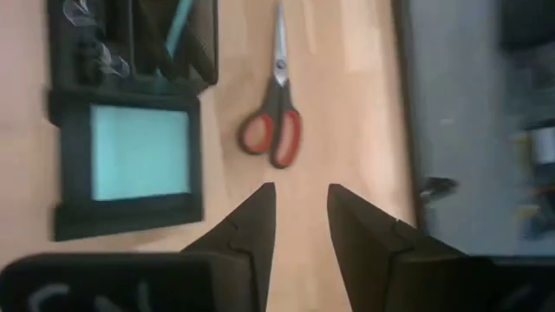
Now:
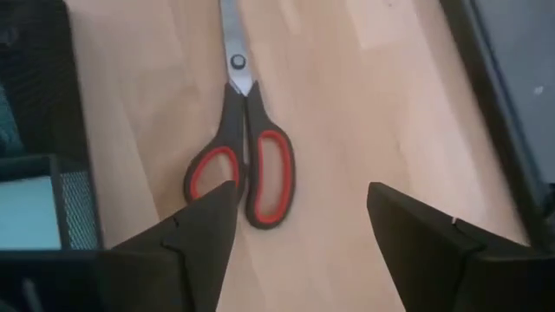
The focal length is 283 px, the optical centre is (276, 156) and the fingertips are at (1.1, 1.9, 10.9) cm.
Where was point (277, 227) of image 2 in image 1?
[284, 170]
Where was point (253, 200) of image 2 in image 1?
[275, 152]
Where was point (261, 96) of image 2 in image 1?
[290, 89]
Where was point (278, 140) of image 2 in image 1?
[294, 118]
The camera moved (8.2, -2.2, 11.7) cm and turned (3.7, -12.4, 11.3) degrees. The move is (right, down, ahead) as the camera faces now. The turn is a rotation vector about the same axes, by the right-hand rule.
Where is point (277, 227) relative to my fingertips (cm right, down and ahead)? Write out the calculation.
Match in image 1: (284, 170)
Lens distortion: small
Corrected for the turn = (284, 170) rotated by (-3.7, 12.4, -11.3) degrees = (351, 181)
Shift in x = 351 - 277 = 74 px
Pixels from centre = 351 - 276 = 75 px
Depth = (focal length × move right - pixels from centre × move ahead) / shift = (283 × 8.2 - 75 × 11.7) / 74 = (2320.6 - 877.5) / 74 = 1443.1 / 74 = 19.5 cm
Right of the camera = (x - centre x) × depth / focal length = (277 - 276) × 19.5 / 283 = 0.1 cm
Down from the camera = (y - centre y) × depth / focal length = (227 - 156) × 19.5 / 283 = 4.9 cm
Offset = (right, down, depth) - fingertips = (0.1, 4.9, 19.5) - (1.1, 1.9, 10.9) = (-1.0, 3.0, 8.6) cm
If I closed now, would that point be between the fingertips? no
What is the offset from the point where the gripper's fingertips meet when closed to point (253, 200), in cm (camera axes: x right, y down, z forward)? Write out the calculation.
Match in image 1: (275, 152)
Lens distortion: small
Corrected for the turn = (275, 152) rotated by (-3.7, 12.4, -11.3) degrees = (338, 164)
Shift in x = 338 - 253 = 85 px
Pixels from centre = 338 - 276 = 62 px
Depth = (focal length × move right - pixels from centre × move ahead) / shift = (283 × 8.2 - 62 × 11.7) / 85 = (2320.6 - 725.4) / 85 = 1595.2 / 85 = 18.8 cm
Right of the camera = (x - centre x) × depth / focal length = (253 - 276) × 18.8 / 283 = -1.5 cm
Down from the camera = (y - centre y) × depth / focal length = (200 - 156) × 18.8 / 283 = 2.9 cm
Offset = (right, down, depth) - fingertips = (-1.5, 2.9, 18.8) - (1.1, 1.9, 10.9) = (-2.6, 1.0, 7.9) cm
If I closed now, would that point be between the fingertips? no
